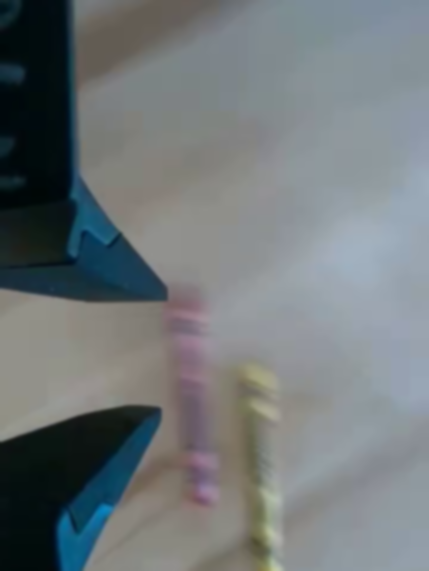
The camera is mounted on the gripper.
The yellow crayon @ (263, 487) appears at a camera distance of 15.3 cm.
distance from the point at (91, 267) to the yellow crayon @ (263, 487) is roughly 12.9 cm
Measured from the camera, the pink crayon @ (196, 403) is 16.3 cm away.
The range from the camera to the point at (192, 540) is 14.7 cm.
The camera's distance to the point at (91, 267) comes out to 6.6 cm.
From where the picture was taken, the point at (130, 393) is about 16.5 cm away.
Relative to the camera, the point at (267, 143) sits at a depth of 19.9 cm.
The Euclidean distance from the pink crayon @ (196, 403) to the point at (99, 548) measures 7.1 cm.
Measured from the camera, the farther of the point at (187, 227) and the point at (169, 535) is the point at (187, 227).
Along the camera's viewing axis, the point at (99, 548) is 14.7 cm out.
